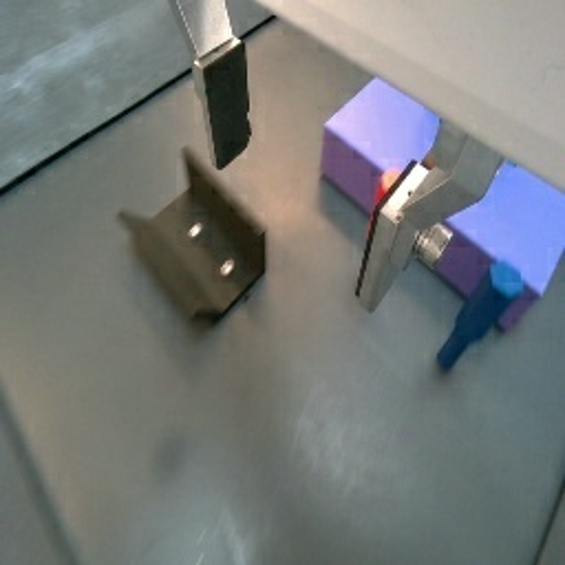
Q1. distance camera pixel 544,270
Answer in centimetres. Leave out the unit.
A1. 28.6

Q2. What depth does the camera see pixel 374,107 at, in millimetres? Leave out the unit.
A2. 378

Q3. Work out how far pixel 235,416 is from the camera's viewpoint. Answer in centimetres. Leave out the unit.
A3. 28.8

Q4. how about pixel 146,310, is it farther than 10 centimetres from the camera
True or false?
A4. true

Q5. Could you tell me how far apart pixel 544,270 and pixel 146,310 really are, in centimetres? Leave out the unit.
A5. 35.2

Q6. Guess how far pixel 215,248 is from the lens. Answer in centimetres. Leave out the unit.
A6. 35.5

